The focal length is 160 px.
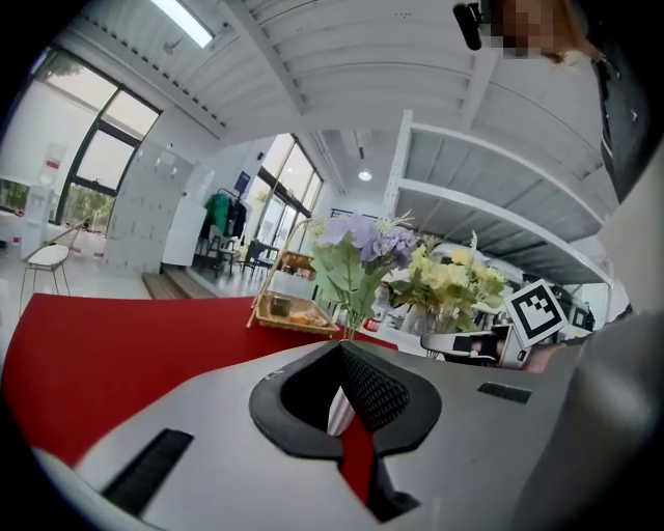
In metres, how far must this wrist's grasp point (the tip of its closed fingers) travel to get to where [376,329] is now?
0.743

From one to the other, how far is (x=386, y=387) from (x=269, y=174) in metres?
4.755

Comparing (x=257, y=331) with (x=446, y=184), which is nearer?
(x=257, y=331)

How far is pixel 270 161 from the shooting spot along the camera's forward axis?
11.742ft

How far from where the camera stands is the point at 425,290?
239 mm

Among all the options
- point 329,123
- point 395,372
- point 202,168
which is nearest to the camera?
point 395,372

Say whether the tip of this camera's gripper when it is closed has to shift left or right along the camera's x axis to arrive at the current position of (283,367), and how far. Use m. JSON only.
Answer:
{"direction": "left", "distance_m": 0.034}

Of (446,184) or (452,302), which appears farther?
(446,184)

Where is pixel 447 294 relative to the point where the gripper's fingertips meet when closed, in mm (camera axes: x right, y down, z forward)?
(171, -5, 110)

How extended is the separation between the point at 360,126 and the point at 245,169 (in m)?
2.743

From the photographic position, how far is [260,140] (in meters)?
2.934

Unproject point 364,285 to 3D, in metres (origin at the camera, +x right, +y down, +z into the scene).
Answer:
(0.034, 0.026, 0.185)

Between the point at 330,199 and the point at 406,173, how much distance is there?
5.471m

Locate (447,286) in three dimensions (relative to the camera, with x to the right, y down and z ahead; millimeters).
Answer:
(175, 36, 215)

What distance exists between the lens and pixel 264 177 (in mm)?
3537

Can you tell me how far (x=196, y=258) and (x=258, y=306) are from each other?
115.43 inches

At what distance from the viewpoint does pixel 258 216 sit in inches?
150.13

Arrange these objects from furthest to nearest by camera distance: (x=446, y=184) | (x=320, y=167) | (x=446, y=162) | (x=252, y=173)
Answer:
1. (x=320, y=167)
2. (x=252, y=173)
3. (x=446, y=184)
4. (x=446, y=162)

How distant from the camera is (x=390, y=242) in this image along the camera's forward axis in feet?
0.612

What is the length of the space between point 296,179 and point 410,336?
533.9 cm

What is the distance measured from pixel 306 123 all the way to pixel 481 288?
8.105ft

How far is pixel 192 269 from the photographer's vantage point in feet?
6.631

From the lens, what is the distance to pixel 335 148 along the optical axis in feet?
14.637

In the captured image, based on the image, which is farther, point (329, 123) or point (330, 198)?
point (330, 198)

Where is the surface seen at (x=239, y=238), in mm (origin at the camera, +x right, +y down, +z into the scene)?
(-2037, -548, 2968)

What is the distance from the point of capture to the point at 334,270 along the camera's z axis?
18.3cm

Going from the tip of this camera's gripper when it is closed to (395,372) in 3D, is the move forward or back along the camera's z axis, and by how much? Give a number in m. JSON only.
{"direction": "back", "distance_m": 0.046}
